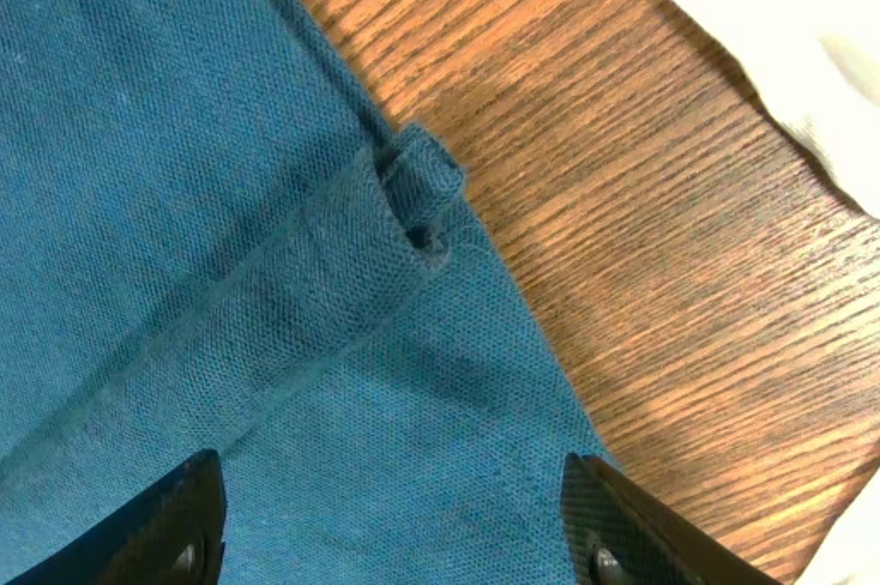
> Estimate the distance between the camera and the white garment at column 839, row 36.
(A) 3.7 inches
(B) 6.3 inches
A
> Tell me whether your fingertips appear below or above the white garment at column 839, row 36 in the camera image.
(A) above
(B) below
B
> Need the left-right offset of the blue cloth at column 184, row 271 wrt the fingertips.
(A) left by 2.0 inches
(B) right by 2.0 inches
A
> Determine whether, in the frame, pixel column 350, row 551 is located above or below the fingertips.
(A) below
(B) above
A
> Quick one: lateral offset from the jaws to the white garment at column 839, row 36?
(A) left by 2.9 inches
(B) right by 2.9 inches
B
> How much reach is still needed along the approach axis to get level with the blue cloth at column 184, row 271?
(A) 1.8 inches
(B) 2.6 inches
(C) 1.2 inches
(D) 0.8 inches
A
